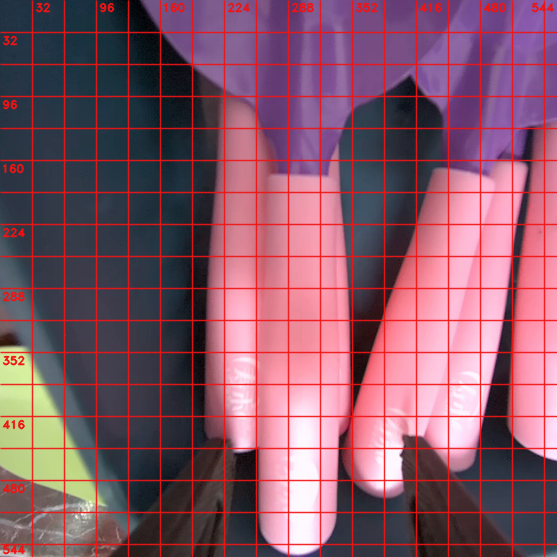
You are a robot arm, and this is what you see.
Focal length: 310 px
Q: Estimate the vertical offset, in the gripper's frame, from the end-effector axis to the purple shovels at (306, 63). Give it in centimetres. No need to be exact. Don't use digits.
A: up ten centimetres
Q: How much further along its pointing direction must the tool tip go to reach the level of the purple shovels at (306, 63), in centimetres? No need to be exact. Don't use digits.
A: two centimetres
